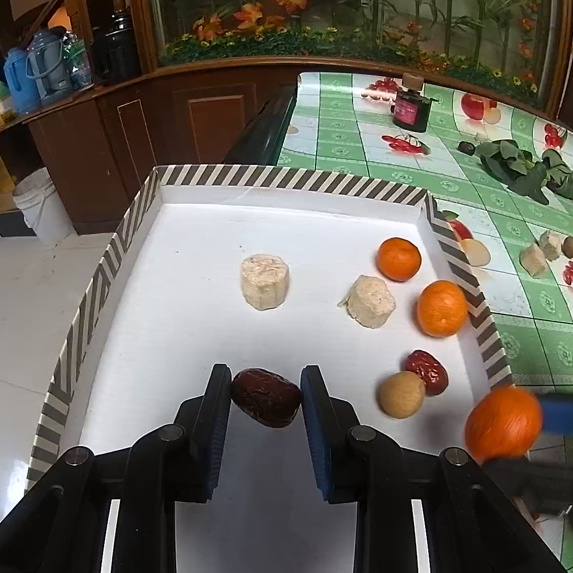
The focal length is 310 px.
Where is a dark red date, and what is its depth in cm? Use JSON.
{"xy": [267, 397], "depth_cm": 11.2}
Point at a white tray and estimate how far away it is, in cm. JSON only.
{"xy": [187, 254], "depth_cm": 21.2}
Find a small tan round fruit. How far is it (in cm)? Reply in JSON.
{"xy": [402, 394], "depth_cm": 13.6}
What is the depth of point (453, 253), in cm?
18.9
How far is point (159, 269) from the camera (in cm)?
20.2
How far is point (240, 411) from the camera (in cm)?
14.9
